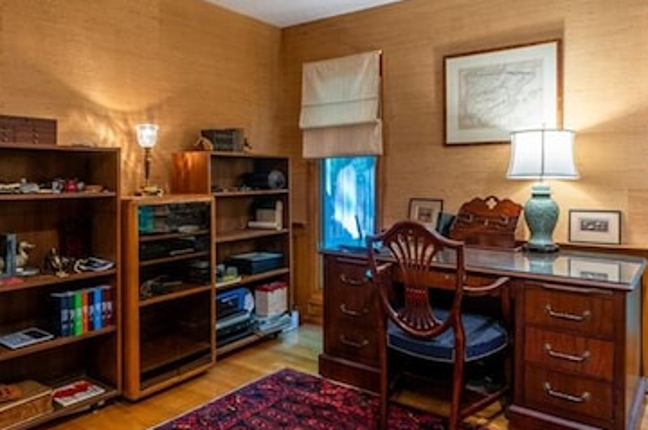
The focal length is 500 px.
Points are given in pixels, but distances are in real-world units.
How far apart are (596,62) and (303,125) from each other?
2.17 meters

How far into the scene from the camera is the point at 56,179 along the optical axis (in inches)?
111

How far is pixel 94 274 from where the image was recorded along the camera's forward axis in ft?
8.84

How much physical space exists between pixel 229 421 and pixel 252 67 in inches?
108

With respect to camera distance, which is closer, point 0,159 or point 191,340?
point 0,159

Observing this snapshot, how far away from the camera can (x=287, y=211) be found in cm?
400

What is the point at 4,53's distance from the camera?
265cm

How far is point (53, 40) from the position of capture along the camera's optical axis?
2847 millimetres

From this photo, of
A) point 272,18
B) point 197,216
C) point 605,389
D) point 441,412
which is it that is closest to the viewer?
point 605,389

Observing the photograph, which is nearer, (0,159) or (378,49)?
(0,159)

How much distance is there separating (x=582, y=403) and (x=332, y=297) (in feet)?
4.60

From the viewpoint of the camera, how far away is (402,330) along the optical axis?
244 cm

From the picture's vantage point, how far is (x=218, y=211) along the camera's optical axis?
388cm

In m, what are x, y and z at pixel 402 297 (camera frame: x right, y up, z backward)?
(0.45, -0.47, -2.96)

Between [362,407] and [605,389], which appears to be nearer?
[605,389]

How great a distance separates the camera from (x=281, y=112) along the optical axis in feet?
14.5

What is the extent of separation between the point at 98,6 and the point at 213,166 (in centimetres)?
132

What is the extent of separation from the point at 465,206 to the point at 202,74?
2130 millimetres

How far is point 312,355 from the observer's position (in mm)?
3568

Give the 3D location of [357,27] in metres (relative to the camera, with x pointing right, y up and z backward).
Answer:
(0.26, 1.49, -3.91)

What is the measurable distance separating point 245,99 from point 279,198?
2.85 feet

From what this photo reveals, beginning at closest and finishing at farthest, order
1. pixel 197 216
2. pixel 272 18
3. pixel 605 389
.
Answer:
pixel 605 389
pixel 197 216
pixel 272 18

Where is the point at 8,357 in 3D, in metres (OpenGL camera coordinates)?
(-1.47, -0.65, -2.40)
